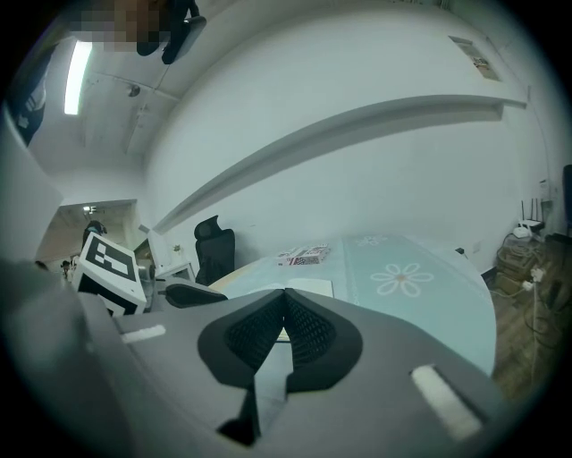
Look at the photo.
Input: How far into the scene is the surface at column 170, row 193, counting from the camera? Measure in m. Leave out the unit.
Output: 1.440
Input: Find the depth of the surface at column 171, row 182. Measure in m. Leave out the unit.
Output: 1.403
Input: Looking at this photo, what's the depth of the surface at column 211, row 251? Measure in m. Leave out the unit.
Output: 1.102
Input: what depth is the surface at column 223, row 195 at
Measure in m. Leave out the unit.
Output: 1.252
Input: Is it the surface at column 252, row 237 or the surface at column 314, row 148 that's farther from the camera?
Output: surface at column 252, row 237
